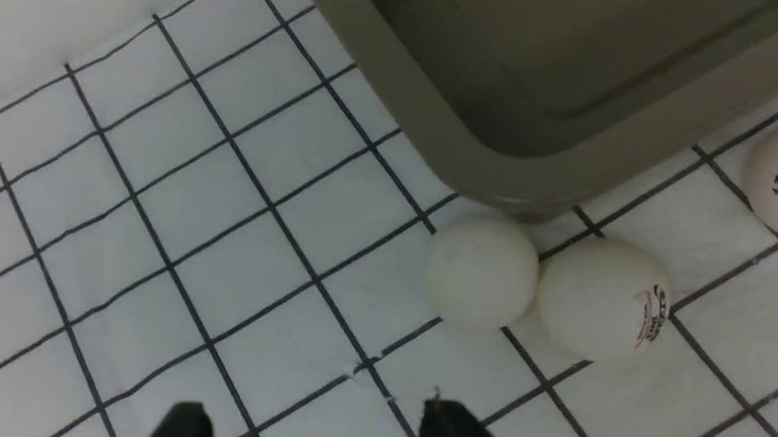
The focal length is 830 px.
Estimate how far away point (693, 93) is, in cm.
22.3
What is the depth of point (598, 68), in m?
0.336
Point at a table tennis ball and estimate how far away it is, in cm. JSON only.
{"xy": [605, 301], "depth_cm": 27.0}
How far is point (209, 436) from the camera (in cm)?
10.5
